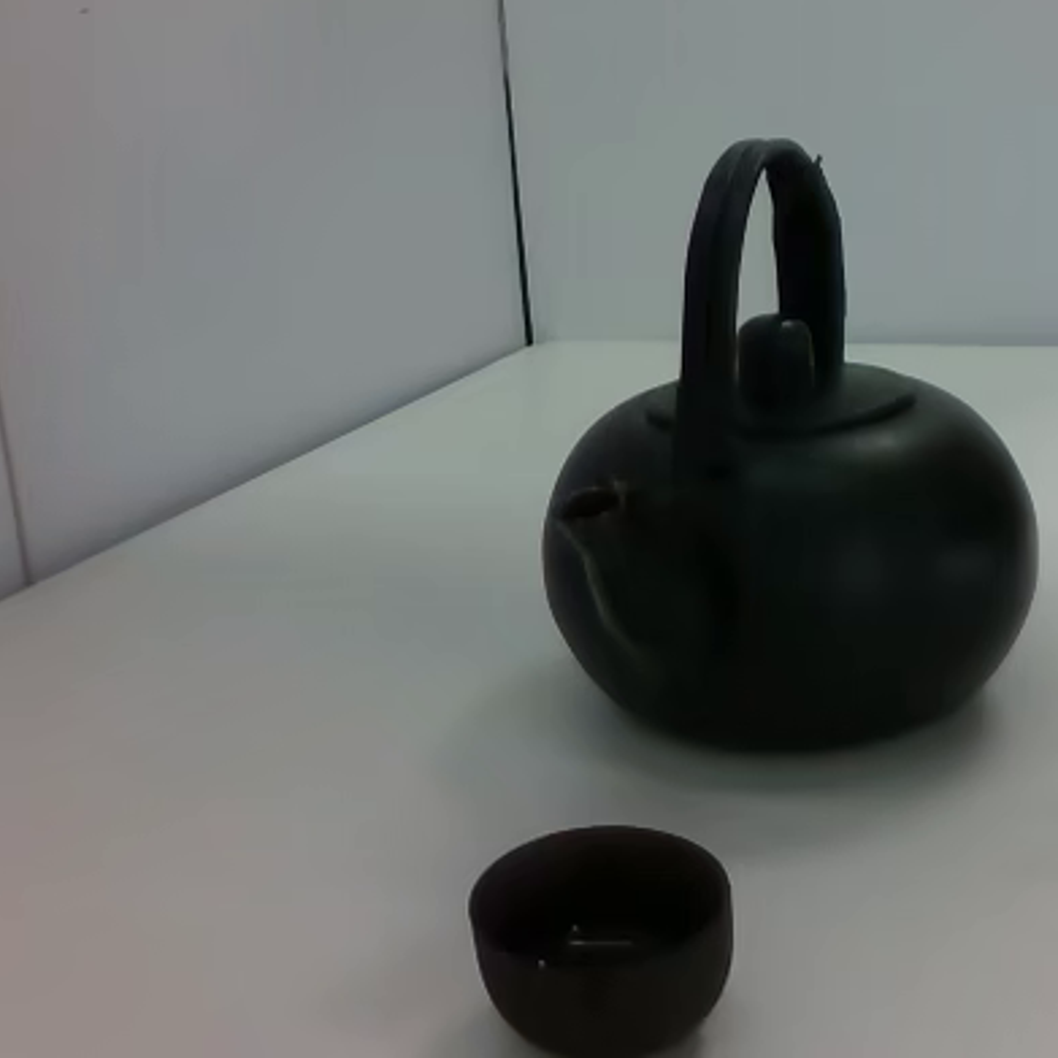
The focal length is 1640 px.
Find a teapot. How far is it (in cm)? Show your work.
Pixel: (794, 531)
Edges: (645, 395), (1032, 590)
Apparent size = √((1032 - 645)² + (590 - 395)²) = 433 px
Physical size ≈ 11.5 cm
Distance = focal length · physical size / apparent size = 1640 · 11.5 / 433 = 43.6 cm
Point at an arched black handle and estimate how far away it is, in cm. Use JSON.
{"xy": [805, 212], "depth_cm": 46.0}
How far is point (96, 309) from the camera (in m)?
0.669
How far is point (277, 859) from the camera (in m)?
0.408
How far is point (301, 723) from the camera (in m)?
0.485
